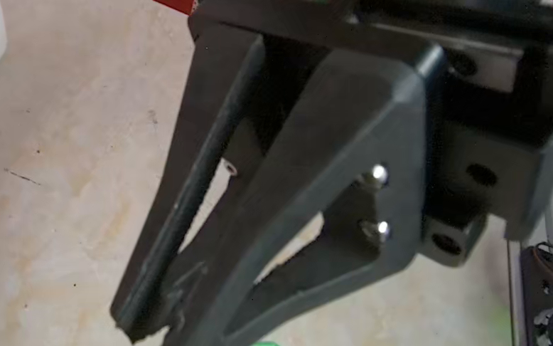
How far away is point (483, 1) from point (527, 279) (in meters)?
0.51

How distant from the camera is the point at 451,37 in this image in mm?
124

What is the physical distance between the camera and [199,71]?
132 millimetres

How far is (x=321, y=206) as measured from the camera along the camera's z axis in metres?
0.12

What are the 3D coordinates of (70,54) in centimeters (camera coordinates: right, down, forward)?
(-25.8, -14.0, 55.6)

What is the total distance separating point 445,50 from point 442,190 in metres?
0.04

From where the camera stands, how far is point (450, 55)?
0.413 feet

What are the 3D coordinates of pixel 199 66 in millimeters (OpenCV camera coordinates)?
(-22, -28, 133)

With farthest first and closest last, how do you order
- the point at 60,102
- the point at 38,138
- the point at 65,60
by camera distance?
the point at 65,60 → the point at 60,102 → the point at 38,138

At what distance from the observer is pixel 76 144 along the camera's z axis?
48.5 centimetres

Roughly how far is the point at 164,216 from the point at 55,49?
52.0 cm

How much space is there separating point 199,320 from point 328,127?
0.163ft

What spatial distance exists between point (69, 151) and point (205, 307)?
419mm

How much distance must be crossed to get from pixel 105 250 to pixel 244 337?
0.34 meters

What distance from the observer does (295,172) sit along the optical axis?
11.3 cm

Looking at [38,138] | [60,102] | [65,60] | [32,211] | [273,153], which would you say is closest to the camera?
[273,153]

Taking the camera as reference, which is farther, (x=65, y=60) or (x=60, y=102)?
(x=65, y=60)

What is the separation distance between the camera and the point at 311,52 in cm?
12.6

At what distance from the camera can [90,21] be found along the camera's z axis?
0.60m

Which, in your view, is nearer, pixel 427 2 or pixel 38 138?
pixel 427 2

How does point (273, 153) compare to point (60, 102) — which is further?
point (60, 102)

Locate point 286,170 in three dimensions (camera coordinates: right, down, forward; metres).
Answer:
(0.001, -0.001, 0.114)

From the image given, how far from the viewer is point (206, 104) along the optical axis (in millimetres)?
127
